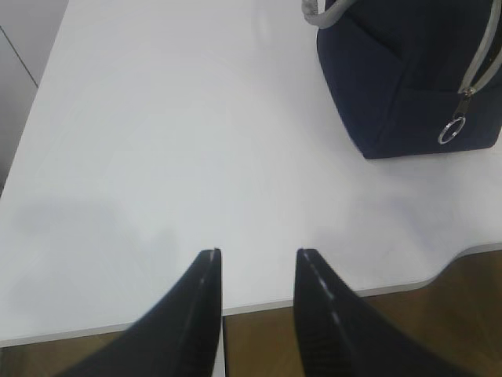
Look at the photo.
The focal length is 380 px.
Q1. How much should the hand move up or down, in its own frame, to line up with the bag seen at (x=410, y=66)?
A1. 4.2 centimeters up

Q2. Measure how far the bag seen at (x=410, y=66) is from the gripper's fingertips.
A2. approx 26.7 centimeters

